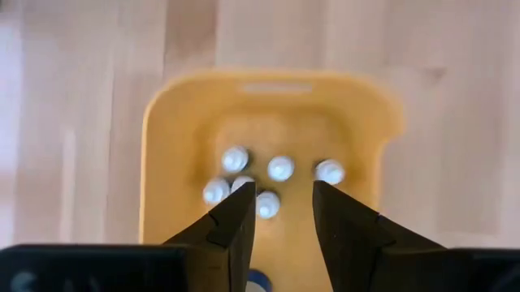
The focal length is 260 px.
With respect to the picture, does the yellow tray at (313, 117) head down or up to reach the white-capped bottle at (329, 171)?
=> down
Assuming the gripper stays put, which way should the yellow tray at (313, 117) be moved to align with it? Answer left or right.
=> left
The white-capped bottle at (329, 171) right or left of gripper?
=> right
